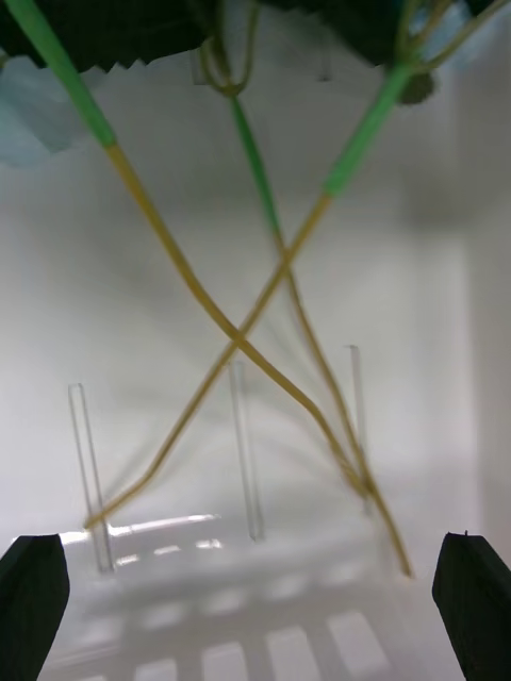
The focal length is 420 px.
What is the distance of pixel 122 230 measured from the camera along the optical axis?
15.0 centimetres

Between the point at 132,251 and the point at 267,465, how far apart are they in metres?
0.097

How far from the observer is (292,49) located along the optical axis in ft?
0.518

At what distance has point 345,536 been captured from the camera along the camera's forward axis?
6.73 inches

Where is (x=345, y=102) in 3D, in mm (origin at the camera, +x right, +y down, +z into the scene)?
(36, -93, 162)

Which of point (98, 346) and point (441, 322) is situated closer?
point (98, 346)

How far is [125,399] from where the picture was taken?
6.09 inches

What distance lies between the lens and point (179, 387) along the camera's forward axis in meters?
0.158

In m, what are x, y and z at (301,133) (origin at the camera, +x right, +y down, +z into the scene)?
(0.019, -0.079, 0.159)

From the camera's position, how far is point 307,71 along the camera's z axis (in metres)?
0.159

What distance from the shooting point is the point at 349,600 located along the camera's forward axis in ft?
0.573

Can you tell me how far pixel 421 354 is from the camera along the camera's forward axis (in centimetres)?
17.2

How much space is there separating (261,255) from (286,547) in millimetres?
117

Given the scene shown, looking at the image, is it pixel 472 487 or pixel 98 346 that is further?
pixel 472 487

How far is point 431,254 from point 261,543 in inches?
5.37

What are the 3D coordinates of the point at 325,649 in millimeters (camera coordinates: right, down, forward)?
(27, 117, 157)

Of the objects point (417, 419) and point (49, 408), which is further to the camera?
point (417, 419)

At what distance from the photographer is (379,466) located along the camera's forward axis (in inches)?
6.78

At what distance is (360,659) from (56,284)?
0.578 feet

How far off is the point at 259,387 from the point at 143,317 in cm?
5.1

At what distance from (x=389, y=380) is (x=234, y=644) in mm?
119
